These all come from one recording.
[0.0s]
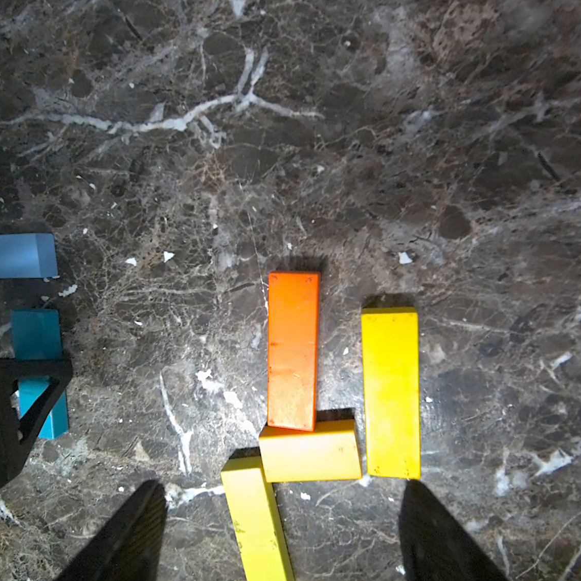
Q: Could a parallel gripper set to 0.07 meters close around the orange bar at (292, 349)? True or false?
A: True.
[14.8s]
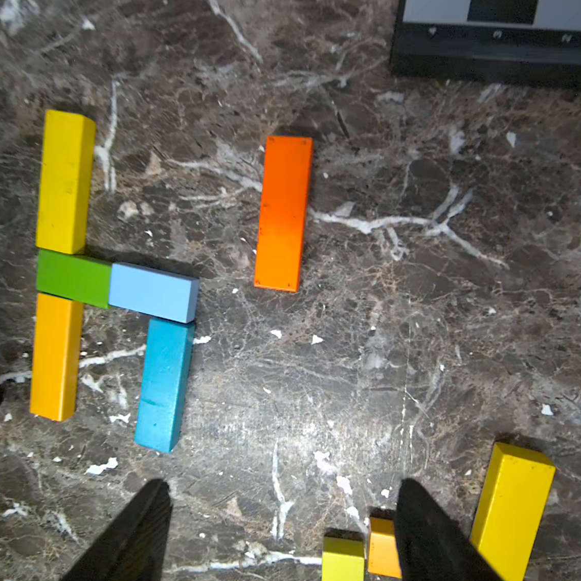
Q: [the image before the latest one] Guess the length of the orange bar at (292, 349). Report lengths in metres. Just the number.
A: 0.089
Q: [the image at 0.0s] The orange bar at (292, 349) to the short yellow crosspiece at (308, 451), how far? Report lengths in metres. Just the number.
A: 0.060
